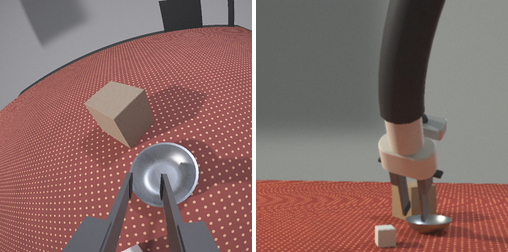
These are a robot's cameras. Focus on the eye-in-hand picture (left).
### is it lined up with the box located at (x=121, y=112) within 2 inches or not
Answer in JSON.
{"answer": false}

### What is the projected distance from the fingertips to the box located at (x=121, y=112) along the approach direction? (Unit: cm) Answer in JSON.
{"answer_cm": 2.6}

